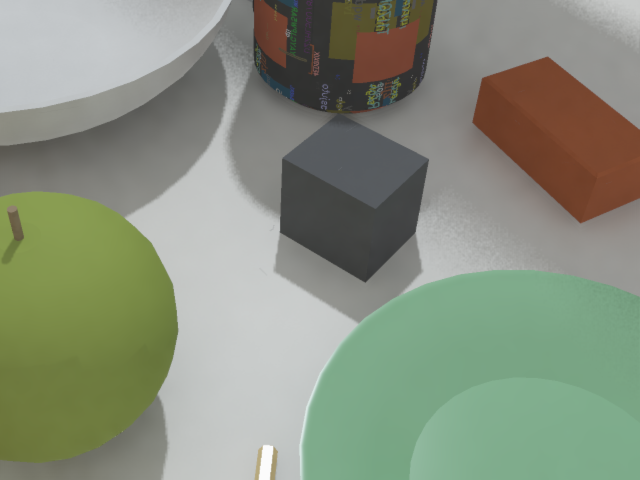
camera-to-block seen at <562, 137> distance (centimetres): 35.3
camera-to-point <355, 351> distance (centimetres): 28.3
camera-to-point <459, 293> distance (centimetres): 30.3
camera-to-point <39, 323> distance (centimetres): 22.7
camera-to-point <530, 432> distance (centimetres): 28.4
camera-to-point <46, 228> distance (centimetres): 24.1
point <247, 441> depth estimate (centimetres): 28.1
